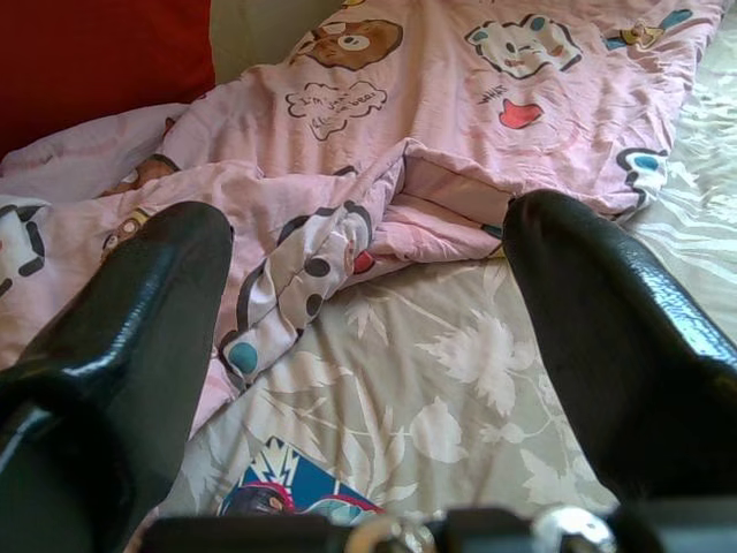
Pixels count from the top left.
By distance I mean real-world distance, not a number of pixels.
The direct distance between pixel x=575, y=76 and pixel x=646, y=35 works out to one hundred ninety-seven millimetres.
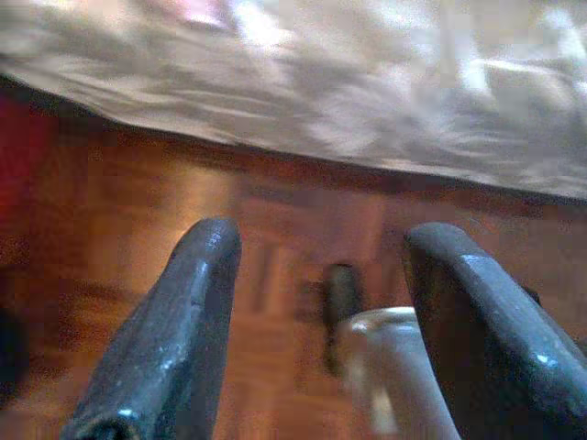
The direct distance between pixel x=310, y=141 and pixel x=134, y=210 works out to five hundred six millimetres.
